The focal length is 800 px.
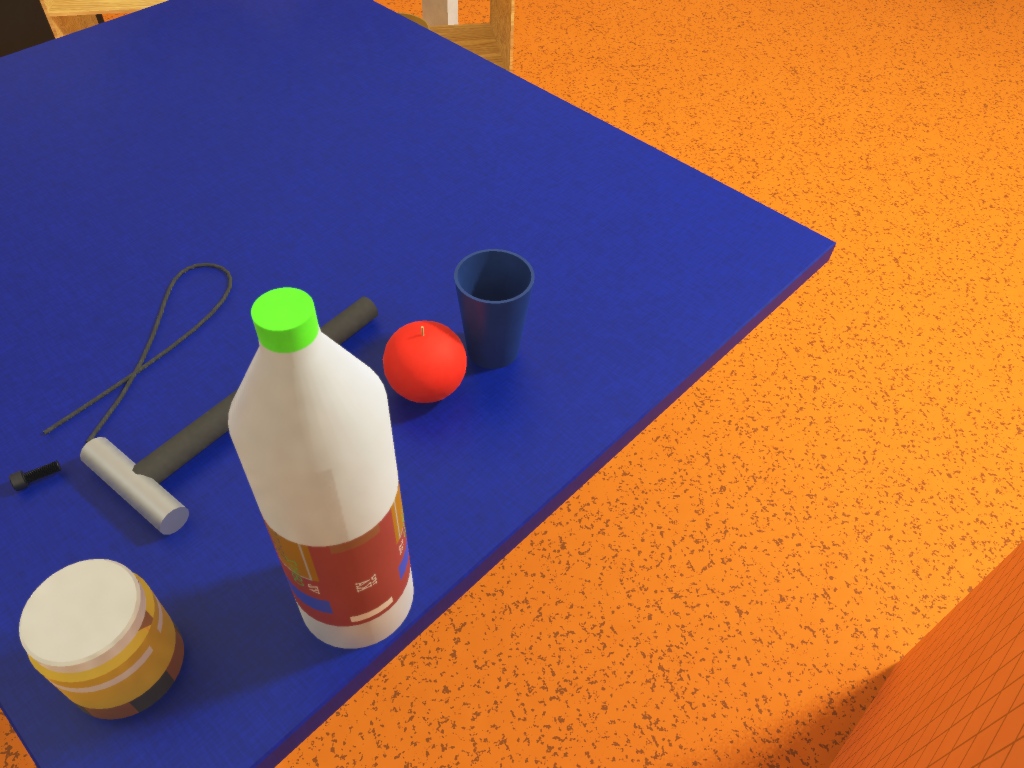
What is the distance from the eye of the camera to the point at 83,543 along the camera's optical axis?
0.651 meters

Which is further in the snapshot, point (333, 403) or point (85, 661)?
point (85, 661)

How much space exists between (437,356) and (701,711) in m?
0.807

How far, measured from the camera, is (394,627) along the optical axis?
60.7 cm

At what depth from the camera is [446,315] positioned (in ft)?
2.727

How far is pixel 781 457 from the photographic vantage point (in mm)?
1526

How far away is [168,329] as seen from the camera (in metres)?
0.807

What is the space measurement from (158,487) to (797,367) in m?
1.352

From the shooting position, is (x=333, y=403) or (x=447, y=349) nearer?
(x=333, y=403)

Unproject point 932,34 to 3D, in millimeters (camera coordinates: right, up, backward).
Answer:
(1388, 1154, -2657)

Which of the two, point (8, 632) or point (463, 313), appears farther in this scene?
point (463, 313)

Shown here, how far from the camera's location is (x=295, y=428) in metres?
0.414

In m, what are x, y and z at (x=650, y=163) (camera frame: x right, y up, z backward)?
(0.175, 0.279, -1.017)

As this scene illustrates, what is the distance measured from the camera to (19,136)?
1.014 m

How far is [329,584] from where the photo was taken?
52.1 centimetres

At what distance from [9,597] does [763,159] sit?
2024 millimetres

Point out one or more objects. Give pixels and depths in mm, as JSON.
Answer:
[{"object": "cup", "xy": [493, 319], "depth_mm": 722}, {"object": "bolt", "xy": [38, 473], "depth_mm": 681}]

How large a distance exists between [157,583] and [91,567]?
0.339ft
